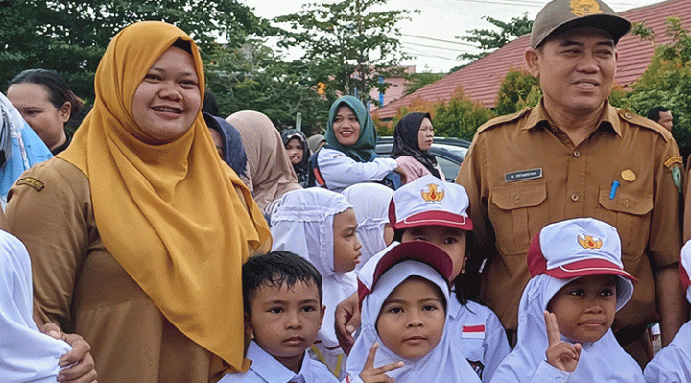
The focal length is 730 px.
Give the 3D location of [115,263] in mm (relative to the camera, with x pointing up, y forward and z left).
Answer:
(-237, 2410, 758)

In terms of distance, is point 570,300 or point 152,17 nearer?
point 570,300

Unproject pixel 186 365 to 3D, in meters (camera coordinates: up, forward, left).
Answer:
(-0.60, 2.54, 0.55)

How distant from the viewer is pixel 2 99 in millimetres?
3602

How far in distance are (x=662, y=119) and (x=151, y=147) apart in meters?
7.65

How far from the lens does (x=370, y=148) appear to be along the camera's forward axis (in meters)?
6.56

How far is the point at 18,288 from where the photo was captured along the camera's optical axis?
6.19ft

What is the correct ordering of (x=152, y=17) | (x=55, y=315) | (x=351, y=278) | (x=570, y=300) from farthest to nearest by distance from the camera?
(x=152, y=17), (x=351, y=278), (x=570, y=300), (x=55, y=315)

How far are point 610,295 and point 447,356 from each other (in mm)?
669

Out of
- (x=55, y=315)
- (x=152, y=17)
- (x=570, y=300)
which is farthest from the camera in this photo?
(x=152, y=17)

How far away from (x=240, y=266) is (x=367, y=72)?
23986 mm

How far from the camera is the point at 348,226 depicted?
373 cm

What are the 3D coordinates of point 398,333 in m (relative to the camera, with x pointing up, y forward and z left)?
(-0.53, 2.71, -0.20)

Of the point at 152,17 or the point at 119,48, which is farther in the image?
the point at 152,17

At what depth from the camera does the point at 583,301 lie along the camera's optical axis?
2764 millimetres

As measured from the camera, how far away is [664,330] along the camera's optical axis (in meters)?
2.94

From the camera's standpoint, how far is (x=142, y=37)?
2594mm

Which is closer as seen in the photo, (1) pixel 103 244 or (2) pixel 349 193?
(1) pixel 103 244

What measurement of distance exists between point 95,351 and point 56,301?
24 cm

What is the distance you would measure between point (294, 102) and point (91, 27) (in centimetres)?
689

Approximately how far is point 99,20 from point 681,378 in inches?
876

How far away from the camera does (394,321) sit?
2.75m

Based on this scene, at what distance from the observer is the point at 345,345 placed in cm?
317
